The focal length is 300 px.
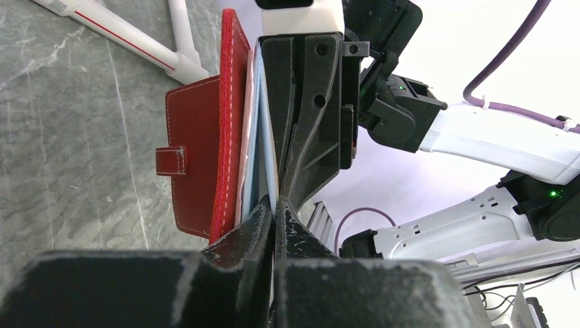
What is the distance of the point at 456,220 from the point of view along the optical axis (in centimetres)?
40.5

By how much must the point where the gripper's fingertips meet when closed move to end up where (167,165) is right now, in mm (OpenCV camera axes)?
(-63, -18, 18)

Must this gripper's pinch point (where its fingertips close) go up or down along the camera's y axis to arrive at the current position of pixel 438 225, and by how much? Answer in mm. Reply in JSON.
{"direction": "down", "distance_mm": 67}

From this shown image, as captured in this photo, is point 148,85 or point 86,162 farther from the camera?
point 148,85

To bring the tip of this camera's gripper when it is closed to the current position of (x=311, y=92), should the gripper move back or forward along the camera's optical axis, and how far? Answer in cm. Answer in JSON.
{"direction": "forward", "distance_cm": 4.1}

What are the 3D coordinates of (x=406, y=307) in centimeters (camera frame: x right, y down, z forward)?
(1.2, 1.5, 3.0)

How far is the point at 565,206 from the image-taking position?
32.8 centimetres

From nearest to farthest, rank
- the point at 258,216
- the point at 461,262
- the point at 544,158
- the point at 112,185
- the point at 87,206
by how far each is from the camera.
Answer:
the point at 258,216 < the point at 87,206 < the point at 112,185 < the point at 544,158 < the point at 461,262

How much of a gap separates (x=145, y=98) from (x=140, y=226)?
0.505 ft

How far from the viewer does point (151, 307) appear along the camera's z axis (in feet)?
0.100

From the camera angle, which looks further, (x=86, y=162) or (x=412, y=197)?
(x=412, y=197)

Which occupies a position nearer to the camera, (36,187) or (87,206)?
(36,187)

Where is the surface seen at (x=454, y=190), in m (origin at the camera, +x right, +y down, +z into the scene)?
(0.386, 0.057, 0.686)

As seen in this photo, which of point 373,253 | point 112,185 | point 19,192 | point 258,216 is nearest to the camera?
point 258,216

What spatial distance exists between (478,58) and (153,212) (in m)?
0.666

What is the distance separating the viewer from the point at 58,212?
215 millimetres

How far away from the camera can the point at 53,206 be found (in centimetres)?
21.3

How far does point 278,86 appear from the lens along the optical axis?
197mm

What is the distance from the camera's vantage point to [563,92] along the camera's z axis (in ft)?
1.881

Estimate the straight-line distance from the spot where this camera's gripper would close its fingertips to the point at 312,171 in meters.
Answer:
0.066

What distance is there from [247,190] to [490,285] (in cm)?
83.6

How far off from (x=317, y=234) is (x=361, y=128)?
10.75 inches

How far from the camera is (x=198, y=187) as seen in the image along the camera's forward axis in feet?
0.528

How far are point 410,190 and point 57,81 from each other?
2.271 ft

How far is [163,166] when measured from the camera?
6.61 inches

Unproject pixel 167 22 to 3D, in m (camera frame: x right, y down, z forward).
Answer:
(-0.184, -0.217, 0.444)

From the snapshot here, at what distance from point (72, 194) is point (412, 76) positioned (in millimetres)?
645
